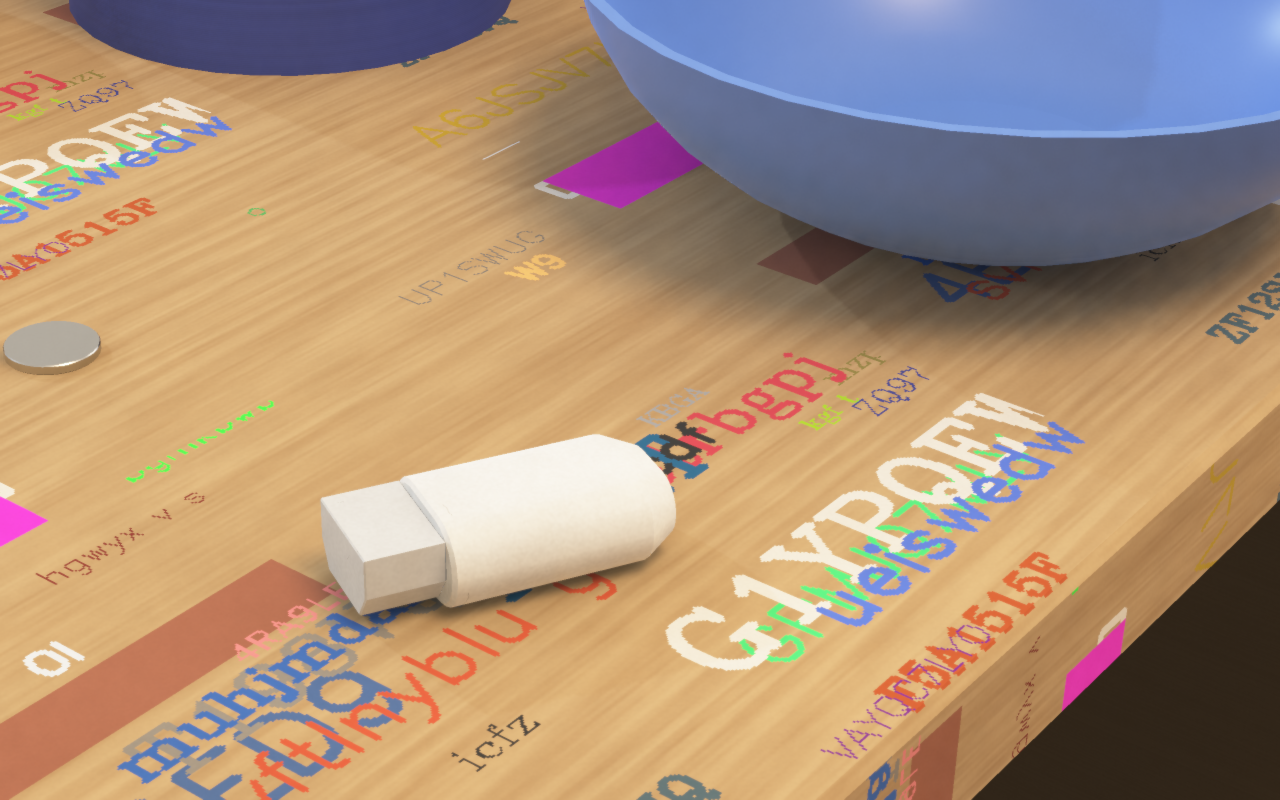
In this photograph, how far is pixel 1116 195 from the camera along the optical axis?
0.46 m

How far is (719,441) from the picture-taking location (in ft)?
1.49

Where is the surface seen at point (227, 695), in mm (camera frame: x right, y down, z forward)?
(-63, 45, 385)

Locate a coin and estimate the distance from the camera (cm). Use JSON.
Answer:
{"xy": [52, 348], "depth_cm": 47.4}

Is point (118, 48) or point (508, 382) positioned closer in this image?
point (508, 382)

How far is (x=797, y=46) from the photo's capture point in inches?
23.14

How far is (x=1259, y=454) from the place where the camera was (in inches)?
18.72

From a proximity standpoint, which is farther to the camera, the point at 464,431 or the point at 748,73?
the point at 748,73

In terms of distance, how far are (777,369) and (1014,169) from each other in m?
0.06

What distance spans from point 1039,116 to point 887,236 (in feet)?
0.34

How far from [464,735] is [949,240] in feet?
0.52

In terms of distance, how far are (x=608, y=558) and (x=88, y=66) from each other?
250 millimetres

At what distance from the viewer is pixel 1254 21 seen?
57.2cm

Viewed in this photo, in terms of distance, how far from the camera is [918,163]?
46.1 centimetres

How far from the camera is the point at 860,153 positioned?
0.46 metres

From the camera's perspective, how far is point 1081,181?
0.46m

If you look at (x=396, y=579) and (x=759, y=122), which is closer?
(x=396, y=579)

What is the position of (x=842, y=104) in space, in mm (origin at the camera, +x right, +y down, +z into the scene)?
(47, -68, 578)
